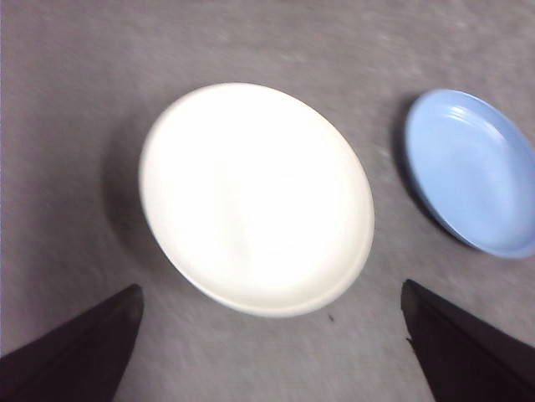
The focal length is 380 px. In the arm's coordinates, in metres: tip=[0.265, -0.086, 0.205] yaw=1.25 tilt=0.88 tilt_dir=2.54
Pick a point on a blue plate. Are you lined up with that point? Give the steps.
Blue plate: pixel (473, 171)
Where the gripper would land if lowered straight down: (196, 351)
Gap right in the picture ≈ 0.307 m
Gap up in the picture ≈ 0.207 m
Picture right, in the arm's axes = (cos(yaw), sin(yaw)) = (cos(1.25), sin(1.25)) = (0.315, 0.949)
Picture up, in the arm's axes = (-sin(yaw), cos(yaw)) = (-0.949, 0.315)
Move = gap right × picture right + gap up × picture up = 0.307 × (0.315, 0.949) + 0.207 × (-0.949, 0.315) = (-0.100, 0.357) m
Goal = tip + move = (0.265, -0.086) + (-0.100, 0.357) = (0.165, 0.271) m
Distance to move = √((-0.100)² + 0.357²) = 0.371 m
Lined up (within 0.02 m)? 0.371 ≥ 0.02, so no
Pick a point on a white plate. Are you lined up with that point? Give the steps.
White plate: pixel (257, 196)
Where the gripper would land if lowered straight down: (196, 351)
Gap right in the picture ≈ 0.042 m
Gap up in the picture ≈ 0.131 m
Picture right, in the arm's axes = (cos(yaw), sin(yaw)) = (cos(1.25), sin(1.25)) = (0.315, 0.949)
Picture up, in the arm's axes = (-sin(yaw), cos(yaw)) = (-0.949, 0.315)
Move = gap right × picture right + gap up × picture up = 0.042 × (0.315, 0.949) + 0.131 × (-0.949, 0.315) = (-0.111, 0.081) m
Goal = tip + move = (0.265, -0.086) + (-0.111, 0.081) = (0.154, -0.005) m
Distance to move = √((-0.111)² + 0.081²) = 0.137 m
Lined up (within 0.02 m)? 0.137 ≥ 0.02, so no
